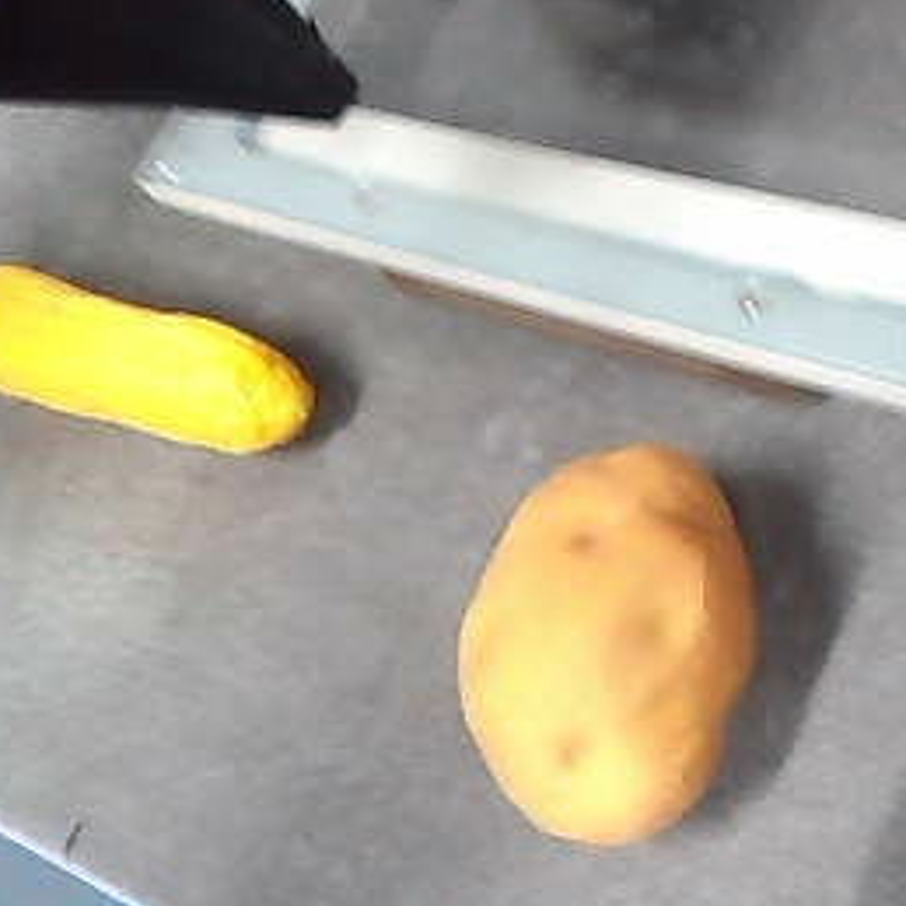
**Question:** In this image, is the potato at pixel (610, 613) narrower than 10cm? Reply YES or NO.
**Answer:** YES

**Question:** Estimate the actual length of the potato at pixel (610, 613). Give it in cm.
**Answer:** roughly 9.0cm

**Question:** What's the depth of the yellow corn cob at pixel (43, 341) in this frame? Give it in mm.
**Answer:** roughly 472mm

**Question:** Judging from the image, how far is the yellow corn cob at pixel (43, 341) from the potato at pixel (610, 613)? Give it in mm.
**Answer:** roughly 228mm

